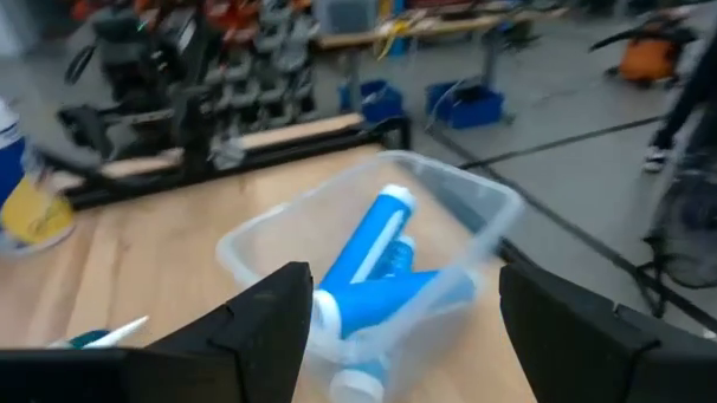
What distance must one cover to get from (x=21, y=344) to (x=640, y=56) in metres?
4.353

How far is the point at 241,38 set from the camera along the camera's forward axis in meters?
2.160

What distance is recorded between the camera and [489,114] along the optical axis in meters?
2.936

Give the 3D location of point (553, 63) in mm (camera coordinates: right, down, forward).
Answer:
(2115, -1504, 4111)

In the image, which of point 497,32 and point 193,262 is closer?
point 193,262

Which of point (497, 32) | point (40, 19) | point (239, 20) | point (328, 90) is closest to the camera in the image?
point (239, 20)

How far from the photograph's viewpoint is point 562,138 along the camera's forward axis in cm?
269.6

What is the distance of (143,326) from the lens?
46.2cm

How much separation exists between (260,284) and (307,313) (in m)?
0.018

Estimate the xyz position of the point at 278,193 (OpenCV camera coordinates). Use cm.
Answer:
(-14.4, -1.5, 69.9)

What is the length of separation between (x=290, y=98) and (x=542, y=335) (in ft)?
8.120

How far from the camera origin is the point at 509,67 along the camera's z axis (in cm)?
406.5

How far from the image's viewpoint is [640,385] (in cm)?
5.5

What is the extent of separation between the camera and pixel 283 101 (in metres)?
2.419

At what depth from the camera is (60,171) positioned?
64.5 centimetres

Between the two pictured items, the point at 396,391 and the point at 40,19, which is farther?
the point at 40,19

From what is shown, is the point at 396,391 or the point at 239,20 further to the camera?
the point at 239,20

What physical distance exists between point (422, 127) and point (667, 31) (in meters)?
2.263

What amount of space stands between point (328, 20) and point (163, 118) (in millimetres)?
1941

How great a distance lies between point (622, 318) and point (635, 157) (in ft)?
9.772

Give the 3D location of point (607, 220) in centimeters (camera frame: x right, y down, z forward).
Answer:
(128.3, 9.8, 193.2)

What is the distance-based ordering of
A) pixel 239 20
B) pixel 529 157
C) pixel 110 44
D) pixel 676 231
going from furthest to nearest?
pixel 529 157
pixel 239 20
pixel 676 231
pixel 110 44

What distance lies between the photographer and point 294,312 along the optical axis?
0.084 meters
